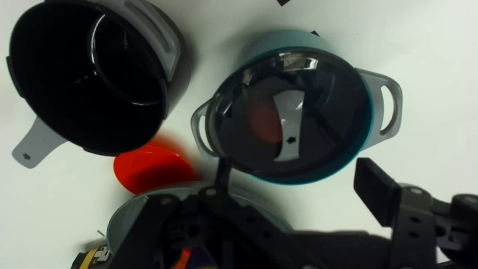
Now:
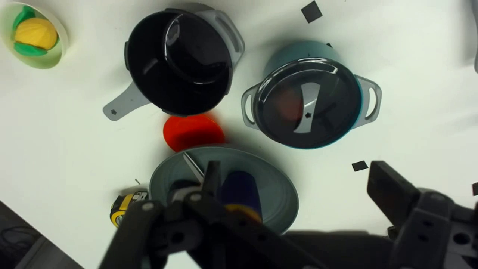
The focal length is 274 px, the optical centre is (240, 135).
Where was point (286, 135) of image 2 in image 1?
[265, 165]
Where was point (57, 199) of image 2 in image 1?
[14, 259]
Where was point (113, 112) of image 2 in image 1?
[26, 156]
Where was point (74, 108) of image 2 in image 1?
[7, 151]
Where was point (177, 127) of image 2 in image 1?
[132, 163]
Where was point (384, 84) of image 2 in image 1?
[402, 79]
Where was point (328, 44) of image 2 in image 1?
[314, 32]
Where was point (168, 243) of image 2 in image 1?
on the gripper
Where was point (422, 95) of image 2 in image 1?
[457, 89]
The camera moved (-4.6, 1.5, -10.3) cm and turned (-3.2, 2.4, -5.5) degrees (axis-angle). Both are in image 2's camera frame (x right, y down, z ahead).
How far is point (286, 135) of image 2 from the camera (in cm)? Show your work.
Same point in image 1: (265, 165)
Lens distortion: small
Corrected for the turn = (265, 165) rotated by (3.2, -2.4, 5.5) degrees = (251, 151)
Shift in x = 251 − 286 = -35 px
Pixels from centre = 251 − 240 = 11 px
Depth = (focal length × move right − pixels from centre × move ahead) / shift = (274 × (-4.6) − 11 × (-10.3)) / (-35) = (-1260.4 − (-113.3)) / (-35) = -1147.1 / (-35) = 32.8 cm
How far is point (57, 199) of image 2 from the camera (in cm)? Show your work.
Same point in image 1: (14, 259)
Lens distortion: small
Corrected for the turn = (14, 259) rotated by (3.2, -2.4, 5.5) degrees = (-11, 222)
Shift in x = -11 − 57 = -68 px
Pixels from centre = -11 − 240 = -251 px
Depth = (focal length × move right − pixels from centre × move ahead) / shift = (274 × (-4.6) − (-251) × (-10.3)) / (-68) = (-1260.4 − 2585.3) / (-68) = -3845.7 / (-68) = 56.6 cm
